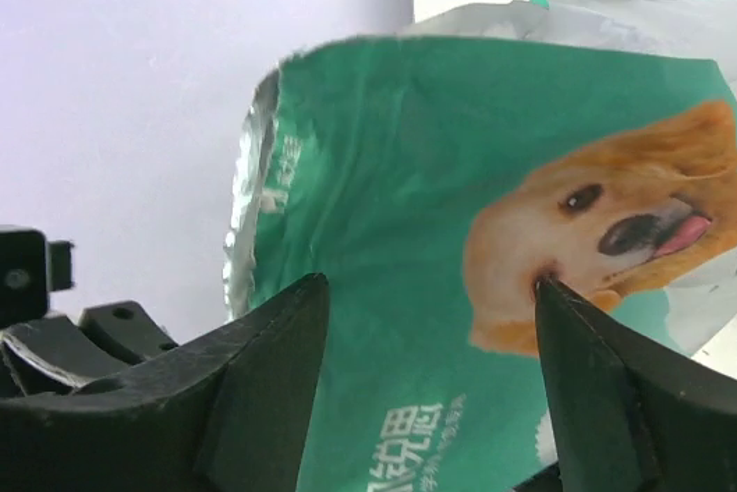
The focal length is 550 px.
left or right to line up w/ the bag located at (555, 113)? right
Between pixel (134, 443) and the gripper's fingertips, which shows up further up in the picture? the gripper's fingertips
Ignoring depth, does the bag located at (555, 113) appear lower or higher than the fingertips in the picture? higher
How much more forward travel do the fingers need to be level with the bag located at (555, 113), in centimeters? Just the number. 3.8
